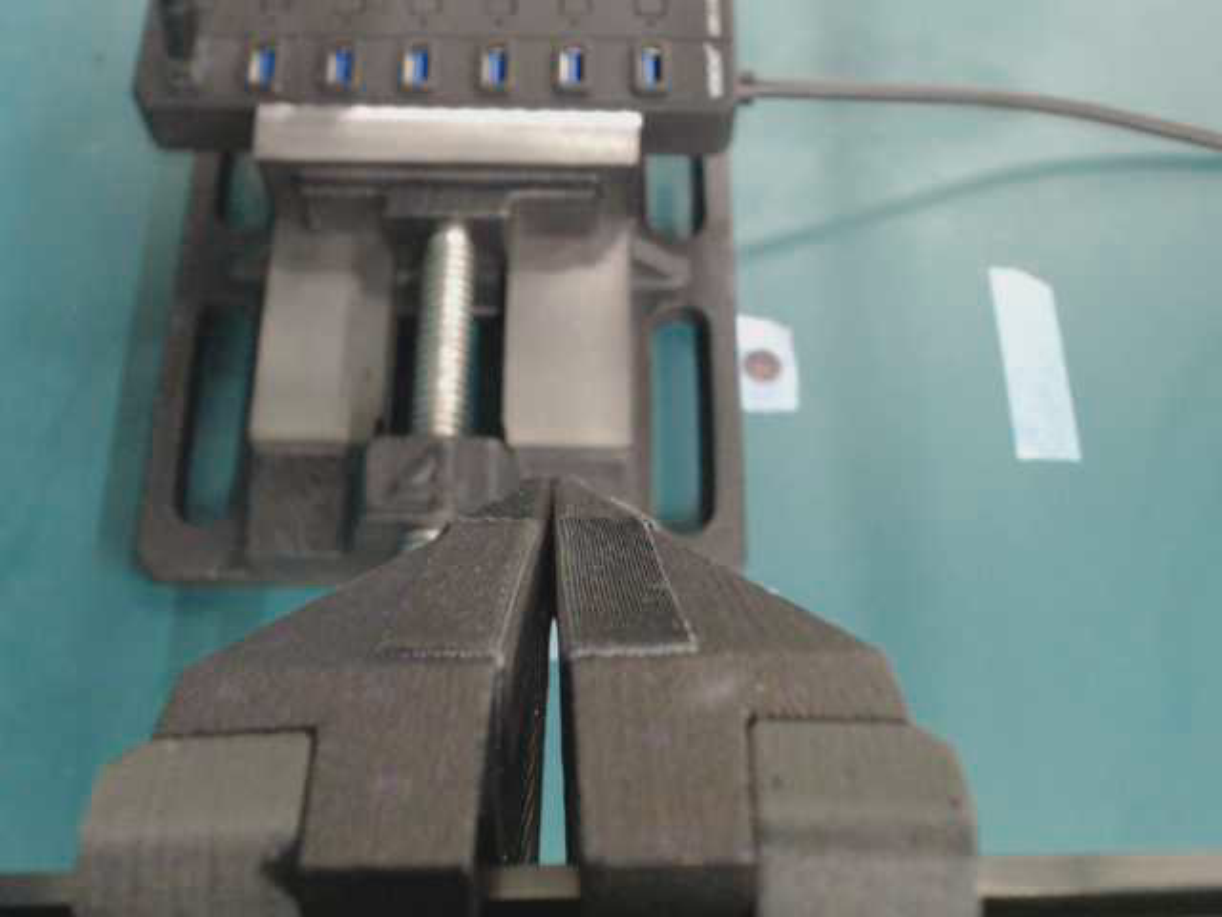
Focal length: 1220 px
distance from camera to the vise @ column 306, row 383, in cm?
Close to 30 cm.
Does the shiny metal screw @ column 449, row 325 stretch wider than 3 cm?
no
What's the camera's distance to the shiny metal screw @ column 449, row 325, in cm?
I'd say 30 cm.
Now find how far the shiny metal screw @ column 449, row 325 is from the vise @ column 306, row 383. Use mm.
It comes to 39 mm.
